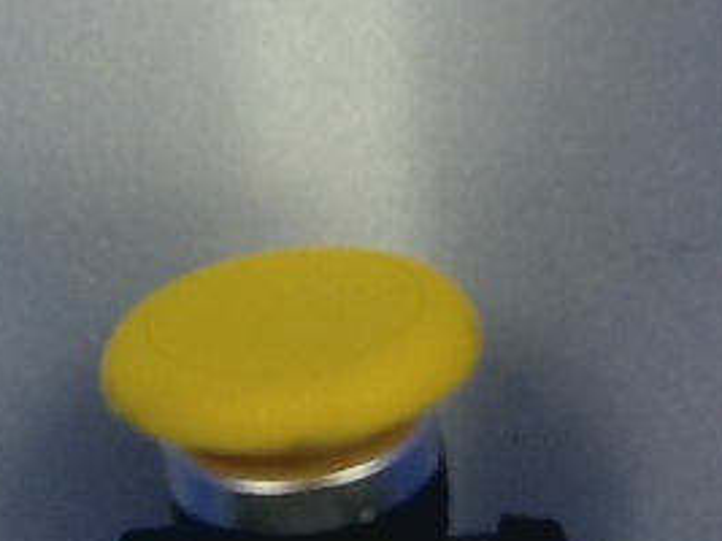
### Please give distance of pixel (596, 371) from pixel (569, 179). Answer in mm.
26 millimetres

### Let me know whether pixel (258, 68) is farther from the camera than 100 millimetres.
yes

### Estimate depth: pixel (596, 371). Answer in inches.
6.7 inches

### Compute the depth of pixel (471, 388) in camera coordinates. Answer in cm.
17.0 centimetres

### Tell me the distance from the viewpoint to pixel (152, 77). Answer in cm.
15.4 centimetres

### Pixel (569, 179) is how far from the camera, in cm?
16.2 centimetres

